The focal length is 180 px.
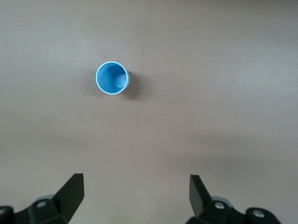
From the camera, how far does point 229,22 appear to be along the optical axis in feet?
1.654

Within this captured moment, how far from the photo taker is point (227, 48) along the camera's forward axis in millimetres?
515

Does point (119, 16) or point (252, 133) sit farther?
point (252, 133)

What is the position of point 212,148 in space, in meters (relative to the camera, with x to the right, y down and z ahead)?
(0.194, 0.114, 0.563)

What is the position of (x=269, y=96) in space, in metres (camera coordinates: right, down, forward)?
(0.355, -0.047, 0.533)

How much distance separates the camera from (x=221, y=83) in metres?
0.531

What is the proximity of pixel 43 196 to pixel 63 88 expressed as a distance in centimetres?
37.6

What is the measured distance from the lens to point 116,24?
0.514 meters

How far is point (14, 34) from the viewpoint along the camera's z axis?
0.526 meters

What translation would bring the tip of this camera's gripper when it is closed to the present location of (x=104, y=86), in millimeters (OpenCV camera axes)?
(-109, -128, 309)

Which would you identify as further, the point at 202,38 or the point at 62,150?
the point at 62,150

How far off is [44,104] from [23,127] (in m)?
0.104

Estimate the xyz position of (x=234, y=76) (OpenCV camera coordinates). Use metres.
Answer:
(0.249, -0.107, 0.527)

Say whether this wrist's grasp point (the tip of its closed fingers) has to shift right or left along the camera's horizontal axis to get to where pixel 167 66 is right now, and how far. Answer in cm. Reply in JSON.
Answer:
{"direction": "right", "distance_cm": 6.1}

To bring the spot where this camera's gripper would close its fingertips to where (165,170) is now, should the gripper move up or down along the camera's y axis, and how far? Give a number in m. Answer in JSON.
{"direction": "down", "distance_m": 0.124}

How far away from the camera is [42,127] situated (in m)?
0.569

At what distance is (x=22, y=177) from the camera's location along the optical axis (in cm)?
59.8

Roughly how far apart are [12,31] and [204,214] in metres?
0.676

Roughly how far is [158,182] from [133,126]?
7.98 inches

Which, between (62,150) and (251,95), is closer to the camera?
(251,95)

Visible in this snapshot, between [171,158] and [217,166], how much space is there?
0.148m

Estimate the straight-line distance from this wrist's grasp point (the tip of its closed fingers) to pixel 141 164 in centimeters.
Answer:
42.9

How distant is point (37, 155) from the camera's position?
1.917 feet

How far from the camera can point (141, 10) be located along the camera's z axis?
506 mm

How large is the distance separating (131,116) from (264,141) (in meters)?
0.418
